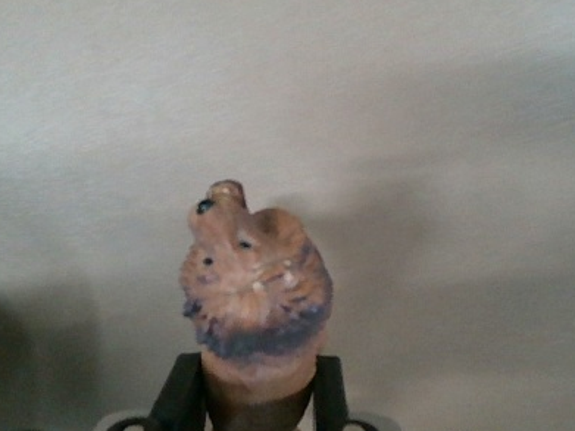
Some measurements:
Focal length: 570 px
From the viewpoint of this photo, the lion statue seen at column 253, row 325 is 114 mm away.
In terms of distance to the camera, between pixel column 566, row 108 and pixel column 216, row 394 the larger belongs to pixel column 566, row 108.
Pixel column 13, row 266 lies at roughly 228 mm from the camera.
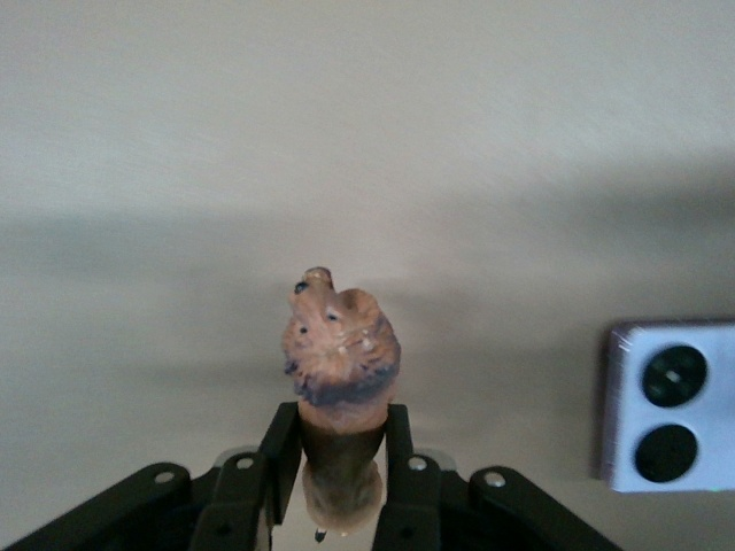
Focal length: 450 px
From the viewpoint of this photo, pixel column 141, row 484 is 107 mm away.
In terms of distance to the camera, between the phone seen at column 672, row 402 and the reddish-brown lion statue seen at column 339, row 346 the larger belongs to the phone.
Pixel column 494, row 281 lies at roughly 213 mm from the camera.
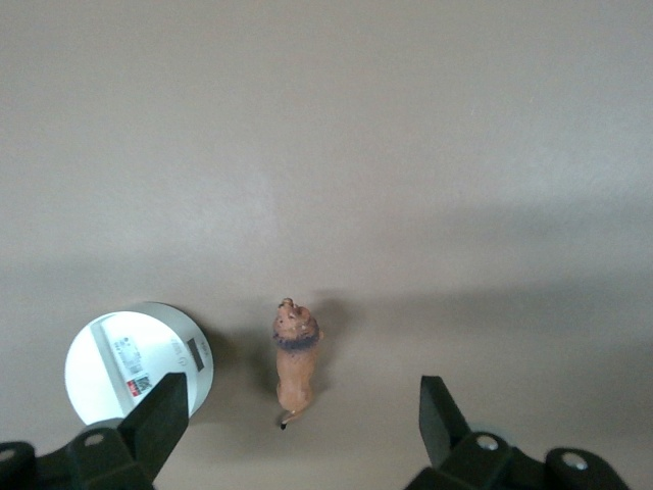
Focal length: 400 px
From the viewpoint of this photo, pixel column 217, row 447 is 367 mm away.
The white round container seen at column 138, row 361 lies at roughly 326 mm from the camera.
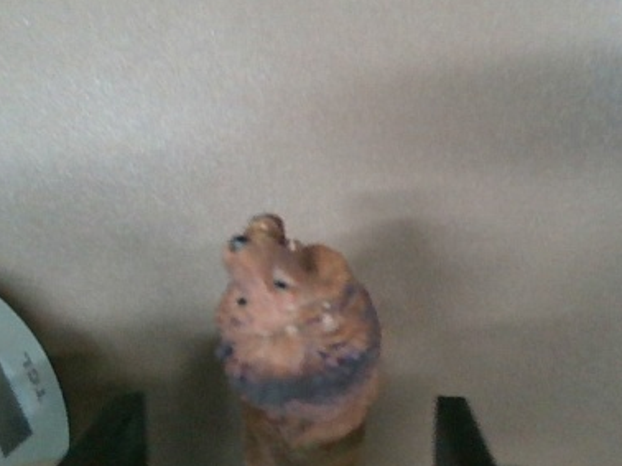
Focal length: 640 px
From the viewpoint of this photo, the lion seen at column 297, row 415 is 124 mm away.
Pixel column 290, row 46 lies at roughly 179 mm from the camera.
